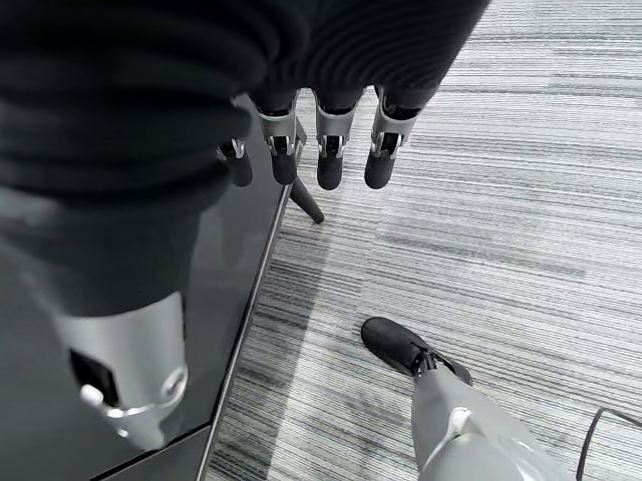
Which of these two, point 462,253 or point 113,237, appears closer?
point 113,237

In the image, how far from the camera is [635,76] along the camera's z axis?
0.530 m

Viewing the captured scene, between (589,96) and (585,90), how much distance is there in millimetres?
14

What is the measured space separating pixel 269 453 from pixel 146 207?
2.041 ft

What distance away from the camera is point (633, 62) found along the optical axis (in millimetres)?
535

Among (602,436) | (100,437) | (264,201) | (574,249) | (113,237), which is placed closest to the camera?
(113,237)

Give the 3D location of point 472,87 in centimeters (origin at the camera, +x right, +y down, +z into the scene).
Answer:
(32.7, -33.2, 62.2)

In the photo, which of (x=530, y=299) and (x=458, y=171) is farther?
(x=458, y=171)

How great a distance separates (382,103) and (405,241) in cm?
51.4

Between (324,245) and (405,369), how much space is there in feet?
0.885

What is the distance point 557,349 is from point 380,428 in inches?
11.74

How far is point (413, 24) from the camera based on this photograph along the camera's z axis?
6.3cm

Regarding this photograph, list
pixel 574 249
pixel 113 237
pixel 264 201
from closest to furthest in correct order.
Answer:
pixel 113 237 → pixel 264 201 → pixel 574 249

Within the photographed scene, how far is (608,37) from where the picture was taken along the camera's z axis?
0.557 meters

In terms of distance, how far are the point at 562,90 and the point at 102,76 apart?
763 mm

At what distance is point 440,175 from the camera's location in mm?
599

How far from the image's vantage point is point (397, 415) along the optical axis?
0.519 m

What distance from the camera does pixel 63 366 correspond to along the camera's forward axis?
20.5 cm

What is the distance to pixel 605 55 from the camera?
0.553 metres

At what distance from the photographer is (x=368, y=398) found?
538 mm

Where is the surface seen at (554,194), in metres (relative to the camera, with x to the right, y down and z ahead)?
(0.416, -0.103, 0.532)

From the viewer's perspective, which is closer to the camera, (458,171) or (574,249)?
(574,249)

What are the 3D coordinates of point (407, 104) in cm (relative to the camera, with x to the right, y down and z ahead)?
(2.9, -4.4, 9.2)
